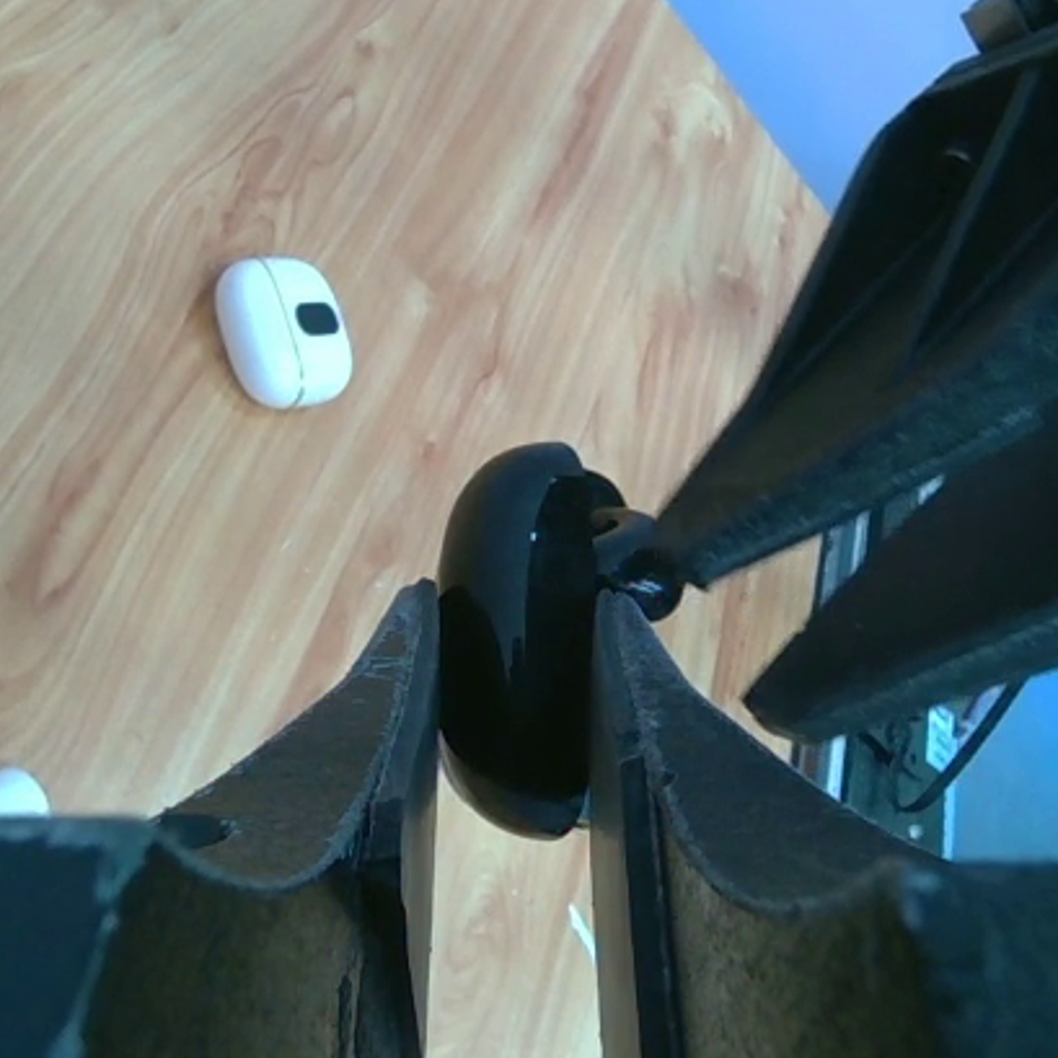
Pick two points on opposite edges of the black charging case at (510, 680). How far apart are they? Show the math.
Physical span ~ 5.0 cm
Endpoints: (489, 820), (548, 442)
Apparent span = sqrt((548 - 489)**2 + (820 - 442)**2) = 383 px
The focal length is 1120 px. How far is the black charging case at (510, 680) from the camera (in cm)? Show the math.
Depth = focal length * physical span / apparent span = 1120 * 5.0 / 383 = 14.6 cm
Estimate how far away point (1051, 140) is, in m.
0.142
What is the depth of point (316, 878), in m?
0.061
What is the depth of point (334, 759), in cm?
9.2
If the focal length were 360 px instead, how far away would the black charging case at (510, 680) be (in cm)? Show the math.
Depth = focal length * physical span / apparent span = 360 * 5.0 / 383 = 4.7 cm
